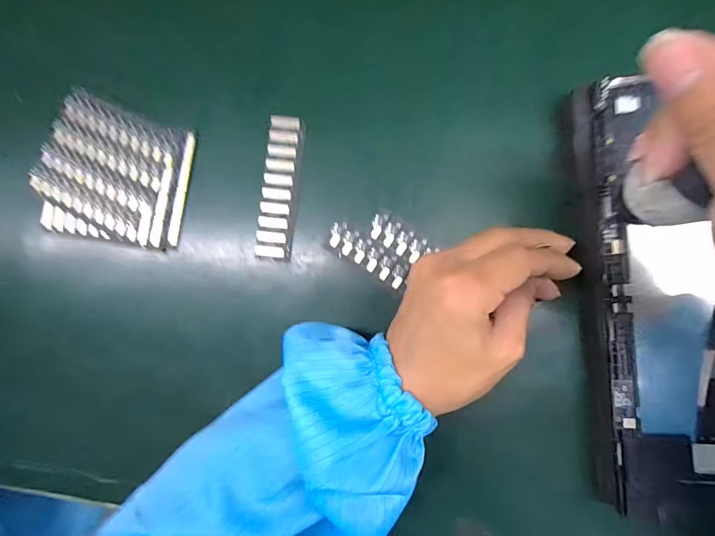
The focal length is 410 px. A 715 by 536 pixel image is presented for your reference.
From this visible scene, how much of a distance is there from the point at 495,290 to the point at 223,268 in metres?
0.19

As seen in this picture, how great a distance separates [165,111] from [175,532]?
271mm

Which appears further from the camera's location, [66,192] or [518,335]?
[66,192]

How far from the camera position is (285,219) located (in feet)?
0.94

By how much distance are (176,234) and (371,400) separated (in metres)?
0.19

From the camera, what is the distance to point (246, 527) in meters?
0.21

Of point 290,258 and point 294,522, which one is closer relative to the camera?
point 294,522

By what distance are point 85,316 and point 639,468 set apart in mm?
391

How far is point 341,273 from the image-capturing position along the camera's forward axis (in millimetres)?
280

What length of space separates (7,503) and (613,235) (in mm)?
702

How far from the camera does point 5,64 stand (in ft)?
1.12

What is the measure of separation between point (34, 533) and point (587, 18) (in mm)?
824

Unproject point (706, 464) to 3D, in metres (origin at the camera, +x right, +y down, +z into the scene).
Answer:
(0.183, 0.103, 0.214)

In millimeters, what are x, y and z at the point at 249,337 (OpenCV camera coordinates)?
(-77, 49, 292)

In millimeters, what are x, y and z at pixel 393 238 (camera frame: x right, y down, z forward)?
(24, -20, 275)

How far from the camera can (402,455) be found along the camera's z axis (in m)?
0.21

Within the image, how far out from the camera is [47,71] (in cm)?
33.7

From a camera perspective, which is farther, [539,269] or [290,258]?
[290,258]

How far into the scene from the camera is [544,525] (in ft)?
0.91

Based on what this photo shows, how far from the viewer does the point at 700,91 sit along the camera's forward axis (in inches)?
4.40

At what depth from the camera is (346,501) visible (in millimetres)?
216
